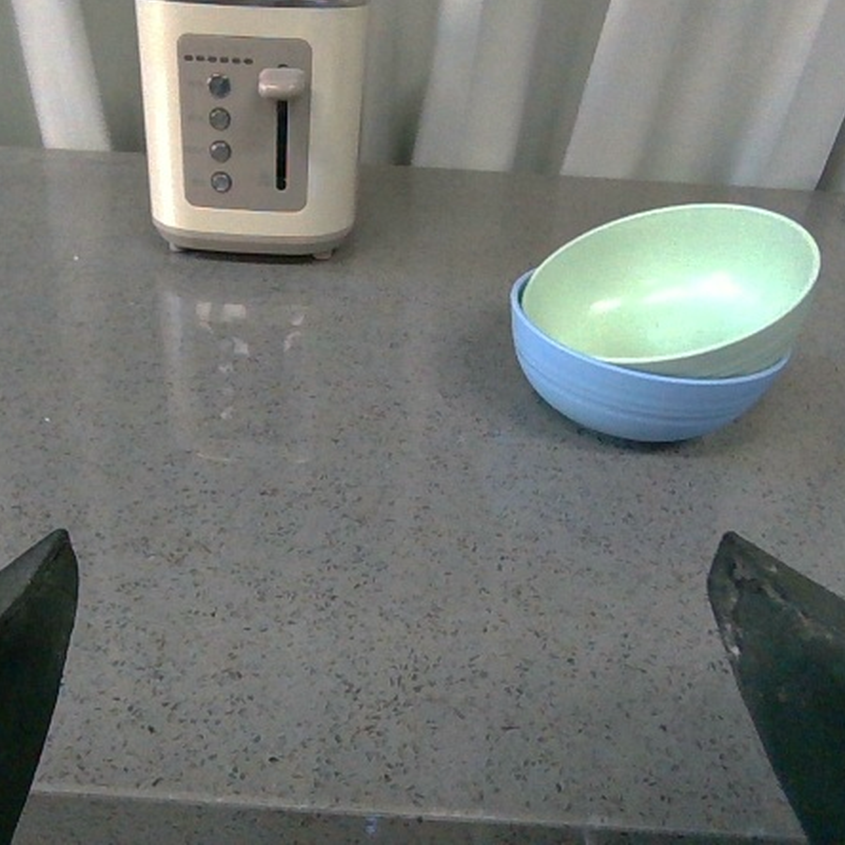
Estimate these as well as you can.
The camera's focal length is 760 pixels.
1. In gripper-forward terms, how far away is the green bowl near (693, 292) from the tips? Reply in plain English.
Roughly 31.4 centimetres.
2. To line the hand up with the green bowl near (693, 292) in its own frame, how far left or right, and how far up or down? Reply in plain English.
The gripper should go 20.1 centimetres right and 8.8 centimetres down.
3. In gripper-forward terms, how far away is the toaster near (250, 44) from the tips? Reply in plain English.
Roughly 43.9 centimetres.
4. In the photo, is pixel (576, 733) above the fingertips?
No.
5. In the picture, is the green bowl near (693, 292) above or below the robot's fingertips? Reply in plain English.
In the picture, the green bowl near (693, 292) is above the robot's fingertips.
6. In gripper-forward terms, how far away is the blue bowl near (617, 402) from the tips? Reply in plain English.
Roughly 22.3 centimetres.
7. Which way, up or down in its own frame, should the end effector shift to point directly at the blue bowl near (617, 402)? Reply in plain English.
To aim directly at the blue bowl near (617, 402), the end effector must shift, in its own frame, down.
